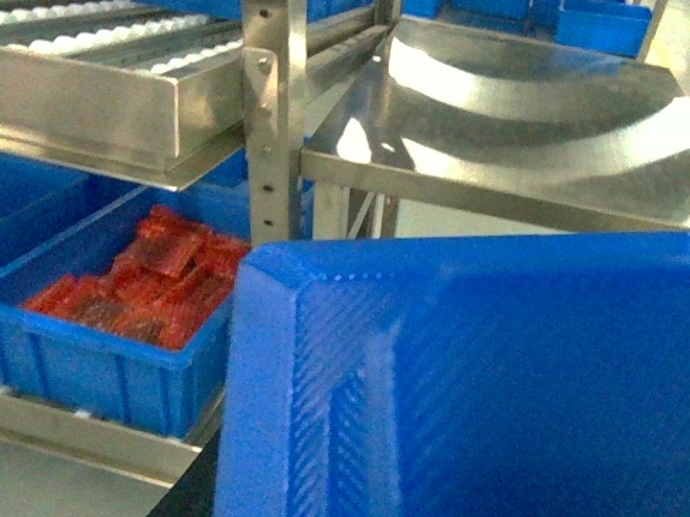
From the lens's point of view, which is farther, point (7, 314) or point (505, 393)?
point (7, 314)

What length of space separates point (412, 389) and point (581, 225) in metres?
0.617

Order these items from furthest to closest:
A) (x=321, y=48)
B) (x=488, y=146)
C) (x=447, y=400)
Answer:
(x=321, y=48) > (x=488, y=146) > (x=447, y=400)

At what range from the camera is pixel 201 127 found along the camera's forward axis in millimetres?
539

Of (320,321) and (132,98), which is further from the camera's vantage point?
(132,98)

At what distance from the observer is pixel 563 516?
0.266 ft

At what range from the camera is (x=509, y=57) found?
105.3 centimetres

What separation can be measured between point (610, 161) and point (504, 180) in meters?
0.176

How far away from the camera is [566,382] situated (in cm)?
8.7

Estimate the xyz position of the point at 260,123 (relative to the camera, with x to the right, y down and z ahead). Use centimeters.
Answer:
(-9.0, -14.7, 62.6)

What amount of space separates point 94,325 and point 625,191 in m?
0.791

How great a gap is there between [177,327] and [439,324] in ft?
2.887

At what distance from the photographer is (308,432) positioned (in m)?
0.107

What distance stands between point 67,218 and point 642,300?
126.5cm

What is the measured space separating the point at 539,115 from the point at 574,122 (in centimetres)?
5.3

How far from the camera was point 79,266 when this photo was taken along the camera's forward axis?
1.045m

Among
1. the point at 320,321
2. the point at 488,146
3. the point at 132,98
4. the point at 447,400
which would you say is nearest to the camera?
the point at 447,400

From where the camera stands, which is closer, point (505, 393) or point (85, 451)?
point (505, 393)

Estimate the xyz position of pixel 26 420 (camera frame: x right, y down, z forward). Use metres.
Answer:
(-0.473, 0.242, 0.890)

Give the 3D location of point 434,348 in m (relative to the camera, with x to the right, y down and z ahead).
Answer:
(0.014, 0.014, 0.090)

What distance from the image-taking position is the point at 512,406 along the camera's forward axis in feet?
0.279

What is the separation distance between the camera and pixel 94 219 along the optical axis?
1063 millimetres

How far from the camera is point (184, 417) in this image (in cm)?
84.2
